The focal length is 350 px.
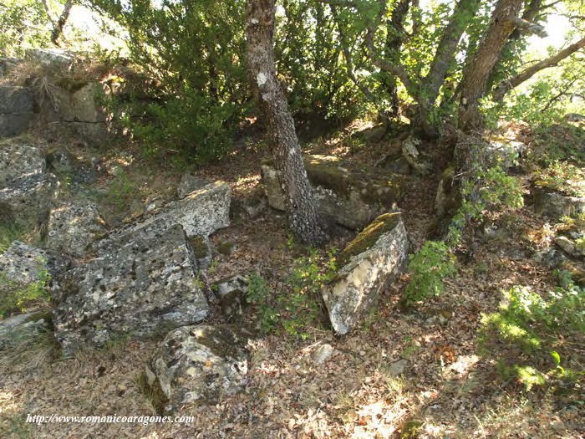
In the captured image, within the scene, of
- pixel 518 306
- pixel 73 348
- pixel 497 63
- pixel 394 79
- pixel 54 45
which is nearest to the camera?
pixel 518 306

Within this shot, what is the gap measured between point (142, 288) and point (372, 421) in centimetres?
327

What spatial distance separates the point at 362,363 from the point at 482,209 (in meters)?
2.86

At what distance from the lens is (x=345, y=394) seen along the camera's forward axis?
3885 mm

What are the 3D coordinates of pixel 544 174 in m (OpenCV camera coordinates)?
(4.75, -0.85, 6.56)

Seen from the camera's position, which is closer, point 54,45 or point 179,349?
point 179,349

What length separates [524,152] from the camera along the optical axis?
7070 millimetres

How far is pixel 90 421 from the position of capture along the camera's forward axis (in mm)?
3963

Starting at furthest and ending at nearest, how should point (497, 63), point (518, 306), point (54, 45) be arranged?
point (54, 45), point (497, 63), point (518, 306)

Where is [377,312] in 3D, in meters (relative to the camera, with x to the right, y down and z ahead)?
(1.18, 1.28, 4.82)

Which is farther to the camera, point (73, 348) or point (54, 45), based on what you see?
point (54, 45)

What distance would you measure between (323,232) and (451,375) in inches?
120

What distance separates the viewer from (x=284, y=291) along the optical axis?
5.36 metres

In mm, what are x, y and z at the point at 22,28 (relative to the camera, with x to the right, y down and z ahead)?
(-8841, -6251, 11406)

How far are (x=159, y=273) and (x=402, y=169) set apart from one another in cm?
522

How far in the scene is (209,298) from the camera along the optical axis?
5.04 meters

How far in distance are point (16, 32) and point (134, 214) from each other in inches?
353

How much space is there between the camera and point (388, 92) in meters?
7.93

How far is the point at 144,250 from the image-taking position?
5.14 metres

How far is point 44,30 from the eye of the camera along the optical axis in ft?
38.0

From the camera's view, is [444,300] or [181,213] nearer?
[444,300]

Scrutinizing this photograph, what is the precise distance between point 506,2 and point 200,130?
19.7 feet

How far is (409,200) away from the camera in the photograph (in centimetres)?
678
